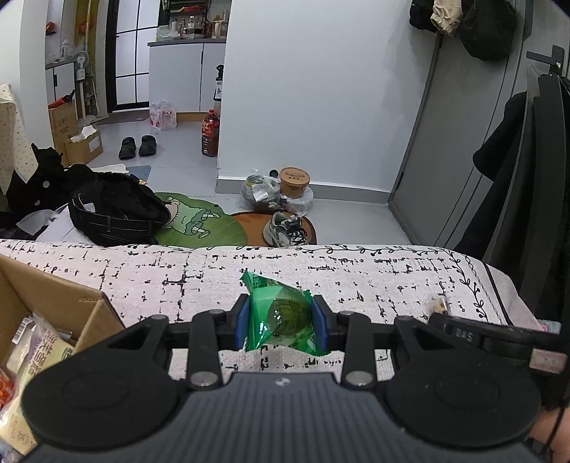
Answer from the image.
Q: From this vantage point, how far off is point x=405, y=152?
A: 120.1 cm.
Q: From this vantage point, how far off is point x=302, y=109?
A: 105.0 cm.
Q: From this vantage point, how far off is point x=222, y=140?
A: 111.8 cm.
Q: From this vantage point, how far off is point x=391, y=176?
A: 129.4 cm.
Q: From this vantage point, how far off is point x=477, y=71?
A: 65.0 cm.
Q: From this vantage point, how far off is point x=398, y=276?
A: 28.8 cm.
